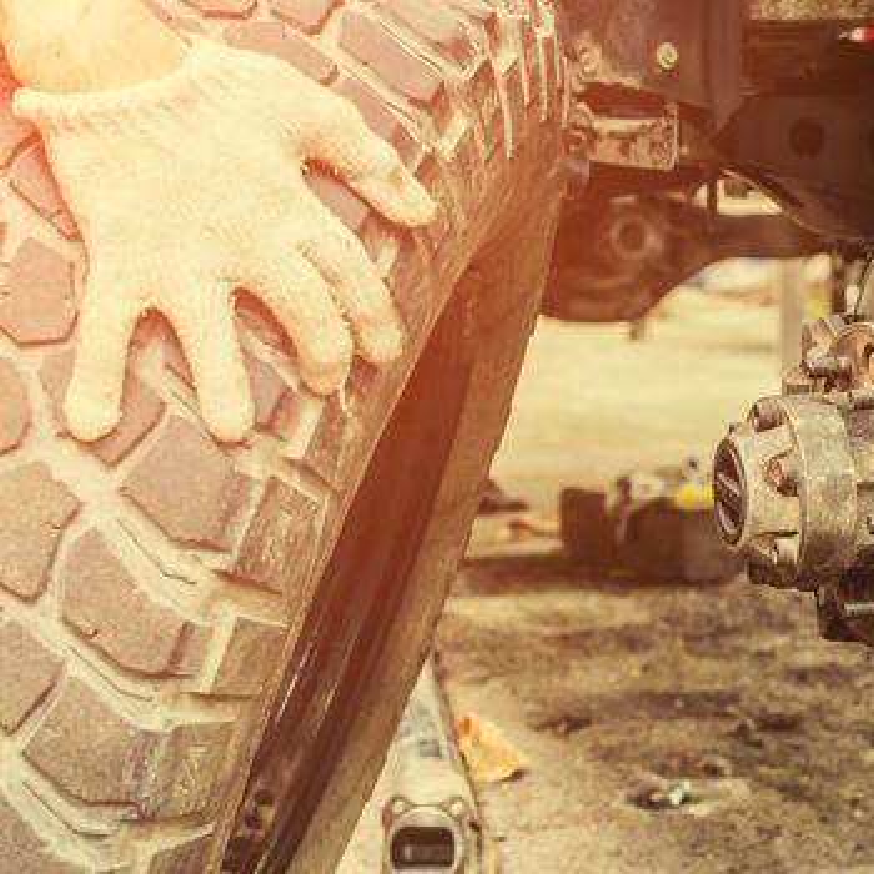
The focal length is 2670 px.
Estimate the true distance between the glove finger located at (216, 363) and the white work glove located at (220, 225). Best guess: 0.07m.
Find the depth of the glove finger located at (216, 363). Depth: 1.26m.
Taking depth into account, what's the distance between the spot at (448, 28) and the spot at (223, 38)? roughly 0.16m
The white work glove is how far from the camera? It's roughly 1.28m from the lens.
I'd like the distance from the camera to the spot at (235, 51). Estimated at 1.31m.
